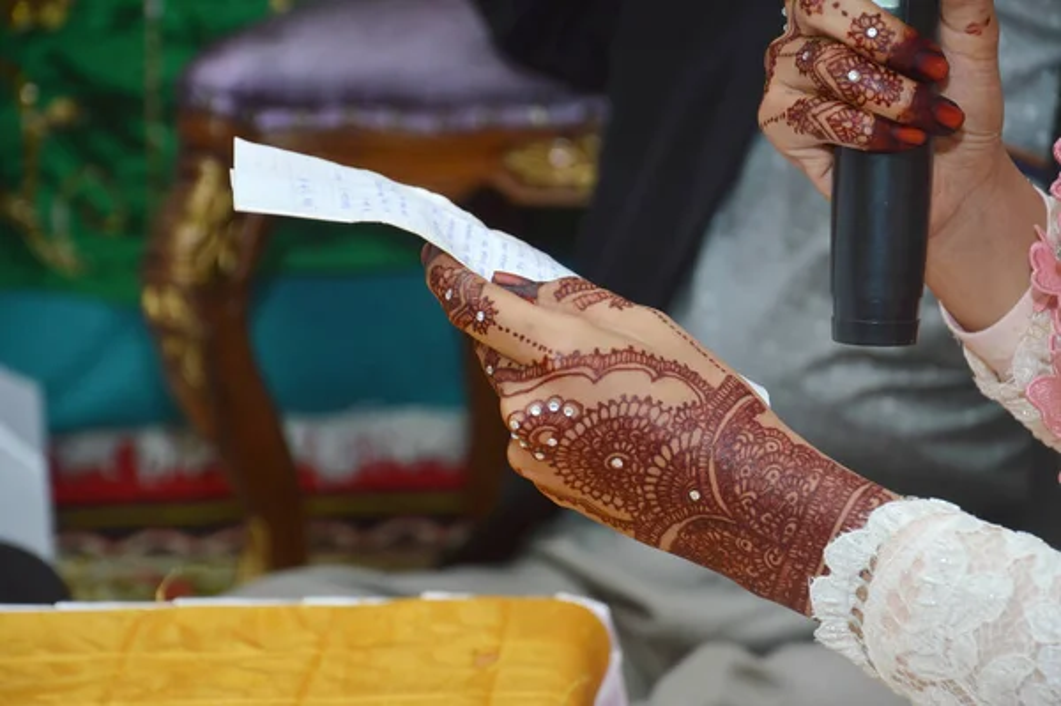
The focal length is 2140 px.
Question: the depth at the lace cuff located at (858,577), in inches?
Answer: Looks like 37.1 in.

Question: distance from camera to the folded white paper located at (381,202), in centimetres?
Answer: It's about 93.7 cm away.

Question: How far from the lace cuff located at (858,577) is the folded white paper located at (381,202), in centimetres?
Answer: 26.7 cm or so.

